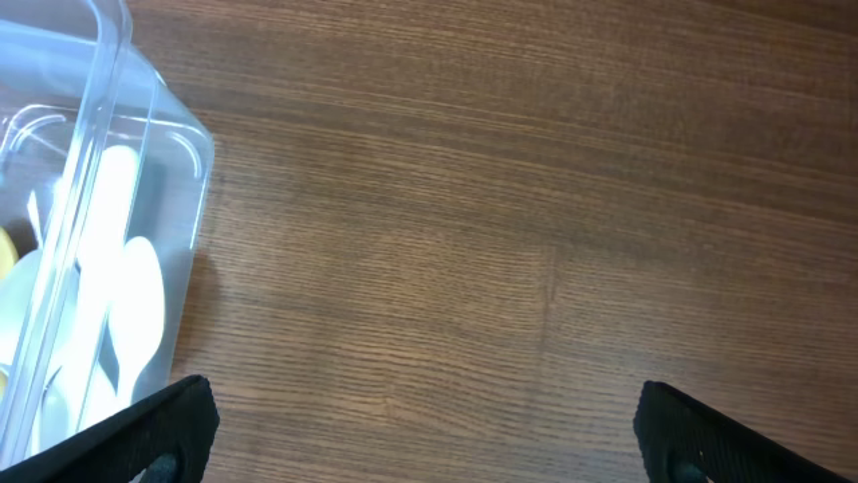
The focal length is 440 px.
Going 0.11 meters along the direction the fingers point: short of the container located at (90, 106) still?
Answer: No
Gripper needs to face the container located at (90, 106). What's the shift across and up/down? Use metres. Roughly is fine.
Answer: 0.10 meters to the left and 0.05 meters up
Which direction and how far sideways to align the fingertips with the white utensil located at (136, 322)? Use metres. Roughly is fine.
Answer: 0.13 meters to the left
Guess how far the white utensil located at (136, 322) is from the lens. Use metres. Roughly is fine.
Answer: Approx. 0.20 meters
